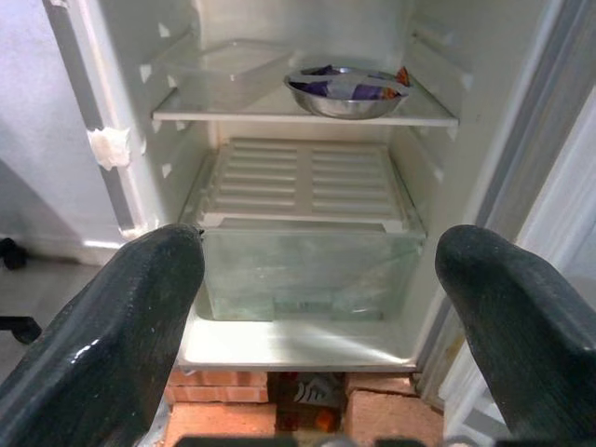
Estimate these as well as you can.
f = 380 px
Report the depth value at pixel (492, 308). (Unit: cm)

7.8

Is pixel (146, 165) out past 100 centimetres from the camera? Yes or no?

No

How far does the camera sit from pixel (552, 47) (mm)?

322

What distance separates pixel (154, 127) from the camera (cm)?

46.6

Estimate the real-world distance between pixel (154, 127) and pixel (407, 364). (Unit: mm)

543

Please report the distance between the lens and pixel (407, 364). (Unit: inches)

25.5

